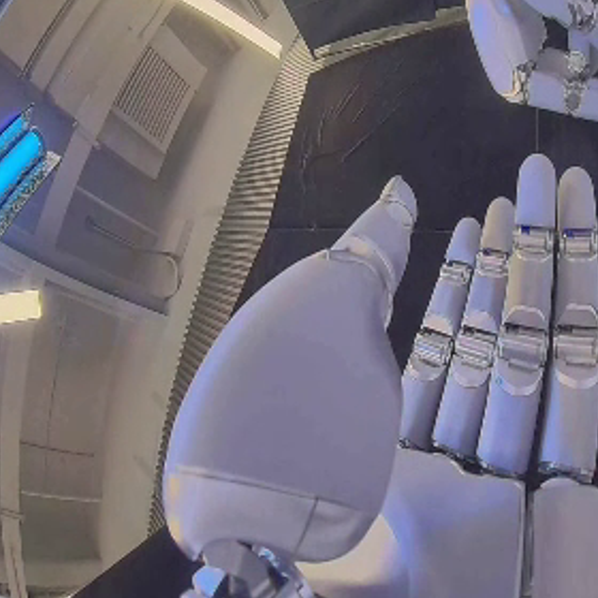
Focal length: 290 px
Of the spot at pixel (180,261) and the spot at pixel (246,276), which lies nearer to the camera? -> Pretty sure it's the spot at pixel (246,276).
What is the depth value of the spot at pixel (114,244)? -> Its depth is about 1.47 meters.
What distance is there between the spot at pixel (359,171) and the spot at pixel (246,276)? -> They're about 0.59 meters apart.
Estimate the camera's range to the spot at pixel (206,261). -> That's 1.53 meters.
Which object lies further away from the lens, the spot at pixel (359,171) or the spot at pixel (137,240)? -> The spot at pixel (137,240), I'd say.
